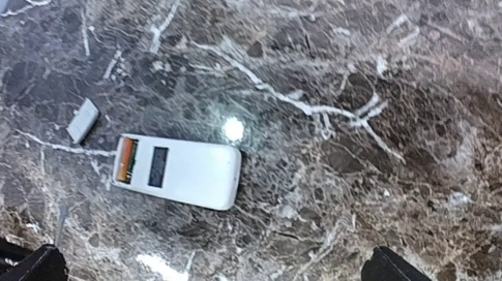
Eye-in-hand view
Does a leftward nudge carry the batteries toward the centre or away from the centre of the image? -> Away from the centre.
Which way should the batteries slide to reach the farther side edge of the photo, right or left? -> Right.
